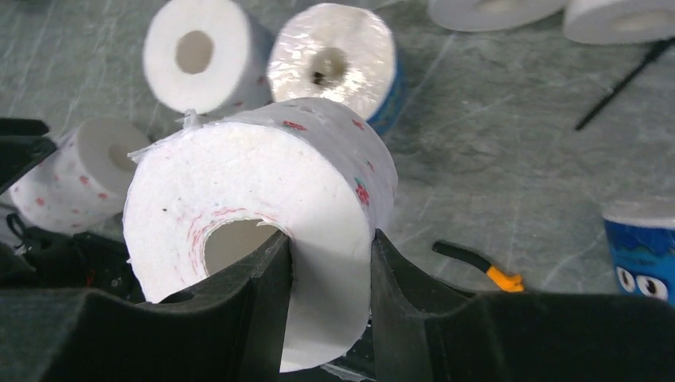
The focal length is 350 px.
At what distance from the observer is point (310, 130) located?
0.132m

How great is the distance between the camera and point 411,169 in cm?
37.6

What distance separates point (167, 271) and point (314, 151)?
8.0cm

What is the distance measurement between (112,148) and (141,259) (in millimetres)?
322

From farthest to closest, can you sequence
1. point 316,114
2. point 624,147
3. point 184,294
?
1. point 624,147
2. point 316,114
3. point 184,294

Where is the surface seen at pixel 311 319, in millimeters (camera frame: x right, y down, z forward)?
(-13, 52, 137)

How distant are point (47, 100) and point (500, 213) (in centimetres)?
64.1

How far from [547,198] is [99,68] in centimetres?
58.9

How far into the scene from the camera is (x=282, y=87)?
0.299 meters

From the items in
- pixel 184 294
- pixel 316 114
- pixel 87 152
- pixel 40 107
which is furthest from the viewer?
pixel 40 107

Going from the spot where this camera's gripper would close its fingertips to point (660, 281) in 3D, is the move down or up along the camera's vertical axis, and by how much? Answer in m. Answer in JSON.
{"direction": "down", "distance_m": 0.048}

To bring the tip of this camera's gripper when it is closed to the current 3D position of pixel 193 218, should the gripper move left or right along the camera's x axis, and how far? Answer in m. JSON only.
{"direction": "left", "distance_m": 0.052}

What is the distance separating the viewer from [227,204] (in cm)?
12.7

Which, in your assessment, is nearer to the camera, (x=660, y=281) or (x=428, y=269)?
(x=660, y=281)

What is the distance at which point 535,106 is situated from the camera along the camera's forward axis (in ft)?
1.116

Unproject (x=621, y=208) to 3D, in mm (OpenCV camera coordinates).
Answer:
(220, 15, 271)

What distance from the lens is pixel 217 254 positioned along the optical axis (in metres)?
0.137

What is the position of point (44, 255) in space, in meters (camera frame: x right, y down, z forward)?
(-0.396, 0.088, 0.452)

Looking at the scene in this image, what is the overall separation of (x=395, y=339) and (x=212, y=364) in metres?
0.034

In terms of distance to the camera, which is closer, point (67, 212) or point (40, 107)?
point (67, 212)

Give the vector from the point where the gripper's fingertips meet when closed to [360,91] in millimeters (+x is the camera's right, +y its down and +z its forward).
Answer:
(19, -99, 132)

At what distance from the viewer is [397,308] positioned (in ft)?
0.217

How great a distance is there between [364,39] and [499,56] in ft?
0.513

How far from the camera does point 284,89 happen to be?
0.978 ft

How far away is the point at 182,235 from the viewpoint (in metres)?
0.134

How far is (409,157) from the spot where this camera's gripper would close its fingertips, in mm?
245

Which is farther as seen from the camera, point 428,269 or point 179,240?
point 428,269
